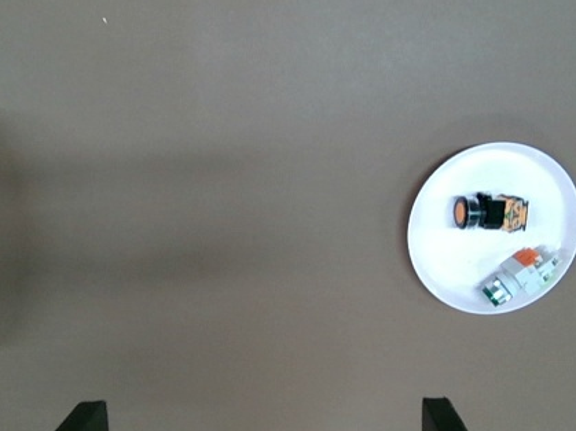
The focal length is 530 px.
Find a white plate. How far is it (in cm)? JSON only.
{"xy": [454, 261], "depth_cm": 57.5}
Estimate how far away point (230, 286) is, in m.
0.574
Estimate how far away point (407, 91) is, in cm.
53.6
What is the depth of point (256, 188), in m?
0.551
